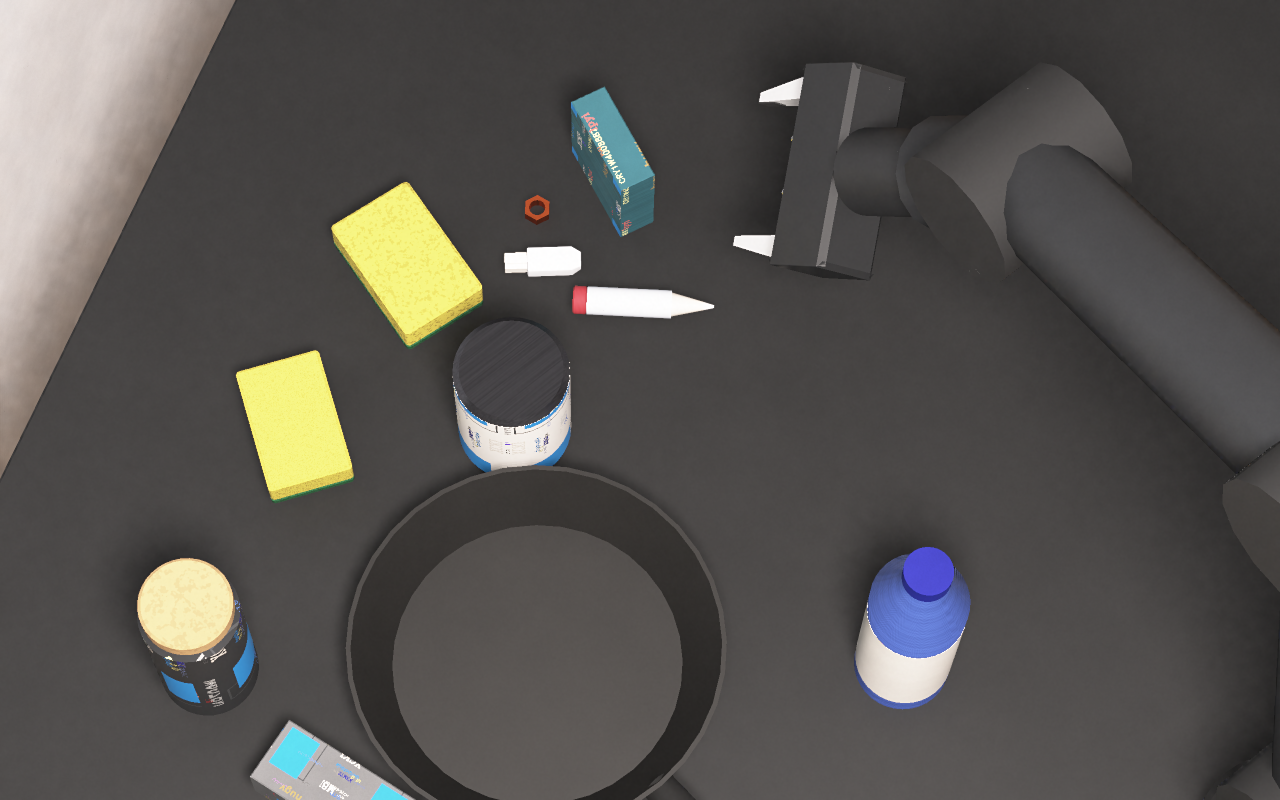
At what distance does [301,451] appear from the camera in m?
2.230

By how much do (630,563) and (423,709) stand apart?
0.164 m

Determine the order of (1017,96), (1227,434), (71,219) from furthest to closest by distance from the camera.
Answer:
(71,219) → (1017,96) → (1227,434)

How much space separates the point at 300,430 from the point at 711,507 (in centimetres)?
27.2

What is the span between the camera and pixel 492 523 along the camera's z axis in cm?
223.3

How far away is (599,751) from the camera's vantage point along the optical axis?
7.176 feet

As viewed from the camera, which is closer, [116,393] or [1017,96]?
[1017,96]

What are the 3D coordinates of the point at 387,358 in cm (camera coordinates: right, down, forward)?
(-16.7, -2.8, 228.3)

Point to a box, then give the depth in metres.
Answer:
(612,161), 2.249 metres

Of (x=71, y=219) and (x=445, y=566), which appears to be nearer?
(x=445, y=566)

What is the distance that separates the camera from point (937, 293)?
7.559ft

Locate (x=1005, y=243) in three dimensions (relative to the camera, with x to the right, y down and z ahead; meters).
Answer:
(0.207, -0.088, 1.947)

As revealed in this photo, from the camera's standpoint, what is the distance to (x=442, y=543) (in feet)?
7.296

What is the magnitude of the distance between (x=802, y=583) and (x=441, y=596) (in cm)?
23.4

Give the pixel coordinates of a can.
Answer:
(512, 395)

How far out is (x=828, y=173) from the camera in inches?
82.74

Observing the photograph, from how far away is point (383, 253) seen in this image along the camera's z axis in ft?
7.470

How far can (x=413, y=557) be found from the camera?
221.3 cm

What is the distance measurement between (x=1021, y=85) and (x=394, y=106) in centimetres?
53.5
